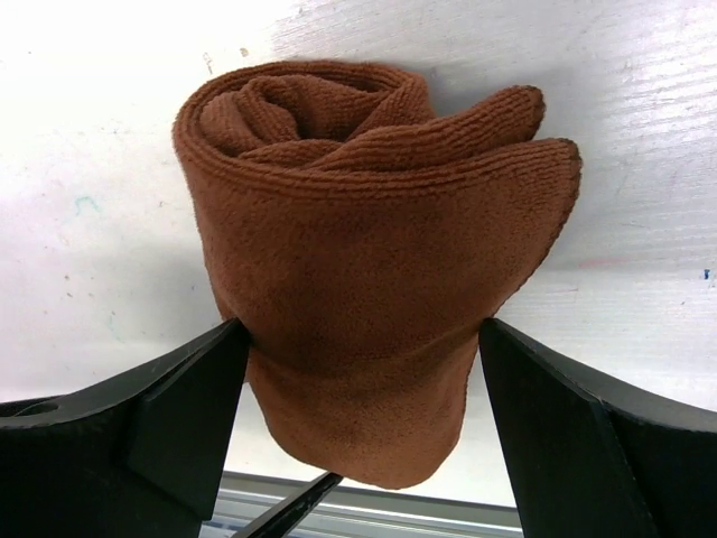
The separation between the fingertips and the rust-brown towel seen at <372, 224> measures 5.7 cm.
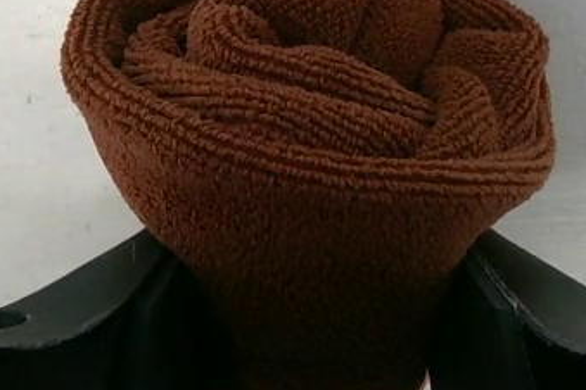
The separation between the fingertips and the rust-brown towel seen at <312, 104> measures 5.8 cm.
